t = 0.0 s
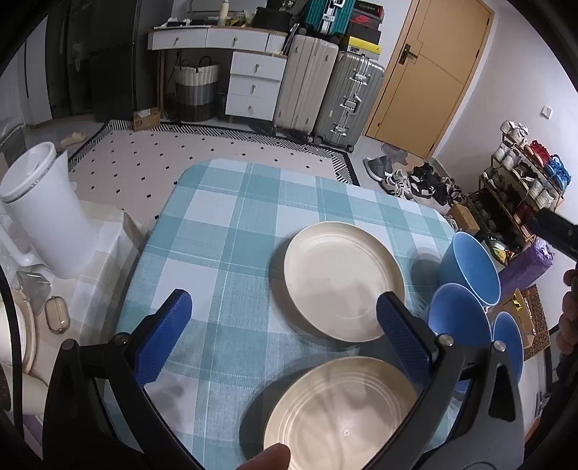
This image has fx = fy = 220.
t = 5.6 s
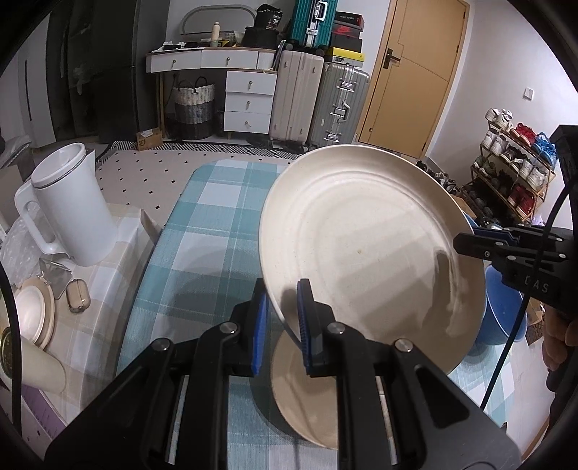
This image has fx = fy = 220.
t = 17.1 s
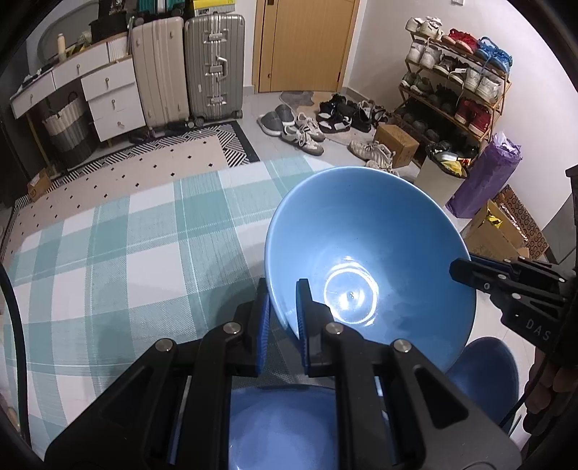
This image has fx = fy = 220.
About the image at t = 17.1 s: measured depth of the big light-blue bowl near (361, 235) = 0.23 metres.
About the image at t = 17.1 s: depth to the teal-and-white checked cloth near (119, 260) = 0.28 metres.
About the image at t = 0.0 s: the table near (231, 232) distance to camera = 0.40 metres.
